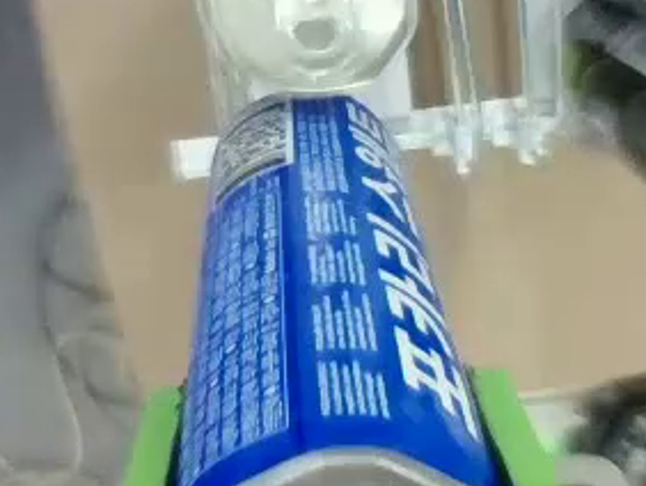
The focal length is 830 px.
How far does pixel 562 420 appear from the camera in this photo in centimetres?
57.0

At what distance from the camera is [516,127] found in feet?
1.113

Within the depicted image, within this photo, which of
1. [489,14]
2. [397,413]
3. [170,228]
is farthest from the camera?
[170,228]

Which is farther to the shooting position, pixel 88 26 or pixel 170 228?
pixel 170 228

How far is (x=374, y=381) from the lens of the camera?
0.116 metres

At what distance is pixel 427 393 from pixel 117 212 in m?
0.269

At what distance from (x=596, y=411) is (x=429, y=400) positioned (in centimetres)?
48.9

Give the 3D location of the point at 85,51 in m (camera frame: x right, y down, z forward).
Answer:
(-0.099, -0.079, 0.331)

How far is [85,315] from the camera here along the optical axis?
1.410 metres

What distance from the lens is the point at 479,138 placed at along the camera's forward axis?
1.125 feet

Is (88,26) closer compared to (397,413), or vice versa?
(397,413)

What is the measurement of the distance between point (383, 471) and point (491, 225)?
27.3cm

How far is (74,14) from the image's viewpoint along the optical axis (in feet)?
1.066

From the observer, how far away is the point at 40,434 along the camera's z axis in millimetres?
1511

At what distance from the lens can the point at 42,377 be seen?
1.461 metres

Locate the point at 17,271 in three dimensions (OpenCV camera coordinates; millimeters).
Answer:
(-529, 56, 1379)

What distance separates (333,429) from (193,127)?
256 mm
